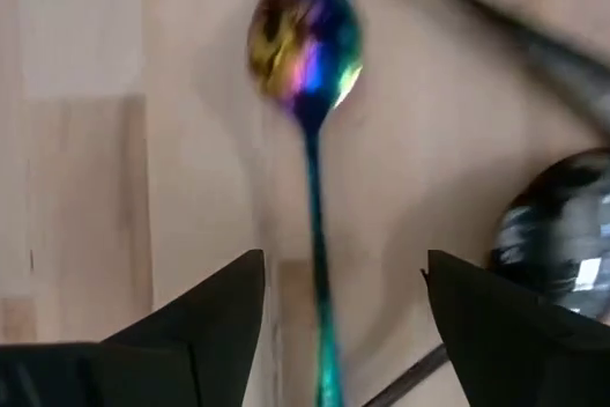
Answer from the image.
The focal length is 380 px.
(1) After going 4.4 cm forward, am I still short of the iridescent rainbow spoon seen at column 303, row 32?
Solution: No
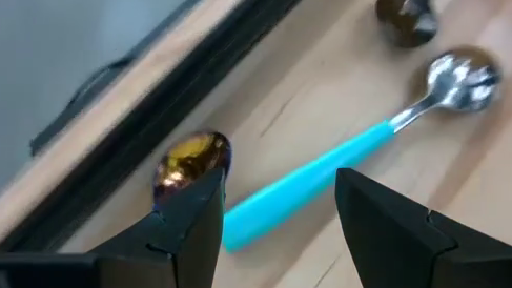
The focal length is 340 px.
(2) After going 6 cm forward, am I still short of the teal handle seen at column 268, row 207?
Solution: No
